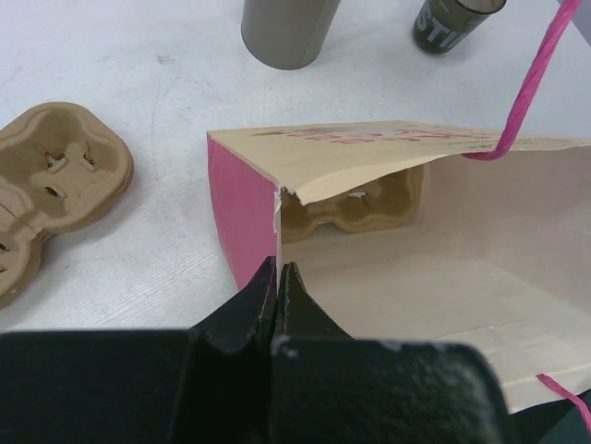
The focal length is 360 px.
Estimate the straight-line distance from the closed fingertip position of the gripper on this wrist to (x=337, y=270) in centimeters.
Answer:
17.2

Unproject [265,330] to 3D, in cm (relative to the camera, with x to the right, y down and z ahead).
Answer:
(-0.6, 2.3, 8.0)

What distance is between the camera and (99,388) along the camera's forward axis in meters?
0.030

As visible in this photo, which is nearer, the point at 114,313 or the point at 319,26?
the point at 114,313

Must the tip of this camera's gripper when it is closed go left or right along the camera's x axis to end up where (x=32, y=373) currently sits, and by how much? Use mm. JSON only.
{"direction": "left", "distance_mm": 17}

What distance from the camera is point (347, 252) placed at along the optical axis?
13.37 inches

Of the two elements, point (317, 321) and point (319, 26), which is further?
point (319, 26)

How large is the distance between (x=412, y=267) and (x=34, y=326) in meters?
0.348

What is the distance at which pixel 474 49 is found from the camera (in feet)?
1.737

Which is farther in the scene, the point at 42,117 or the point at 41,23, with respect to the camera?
the point at 41,23

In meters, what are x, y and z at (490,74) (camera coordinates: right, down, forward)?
(0.288, -0.221, 0.525)

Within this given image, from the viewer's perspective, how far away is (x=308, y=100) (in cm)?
45.0

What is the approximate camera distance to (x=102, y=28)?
41.4 centimetres

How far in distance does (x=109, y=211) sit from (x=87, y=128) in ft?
0.280

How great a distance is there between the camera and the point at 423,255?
1.068 ft

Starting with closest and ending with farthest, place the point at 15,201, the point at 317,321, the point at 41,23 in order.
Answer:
the point at 317,321
the point at 15,201
the point at 41,23

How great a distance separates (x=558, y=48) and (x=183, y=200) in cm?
61.8

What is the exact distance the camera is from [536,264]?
0.855 ft

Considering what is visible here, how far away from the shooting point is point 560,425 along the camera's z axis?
1.390 ft

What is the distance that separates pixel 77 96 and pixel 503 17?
61.5cm

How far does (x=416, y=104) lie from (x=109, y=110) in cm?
38.0

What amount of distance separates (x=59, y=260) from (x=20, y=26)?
0.869 feet

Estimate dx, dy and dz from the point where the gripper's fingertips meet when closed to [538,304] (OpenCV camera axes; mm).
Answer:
(175, 37, 100)

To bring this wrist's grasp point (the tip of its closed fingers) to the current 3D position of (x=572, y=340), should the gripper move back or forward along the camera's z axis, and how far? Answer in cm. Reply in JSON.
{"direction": "forward", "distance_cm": 6.7}

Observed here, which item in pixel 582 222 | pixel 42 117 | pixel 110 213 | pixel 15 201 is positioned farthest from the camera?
pixel 110 213

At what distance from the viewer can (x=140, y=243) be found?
0.370 meters

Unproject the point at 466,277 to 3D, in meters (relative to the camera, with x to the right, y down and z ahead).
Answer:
(0.139, 0.041, 0.290)
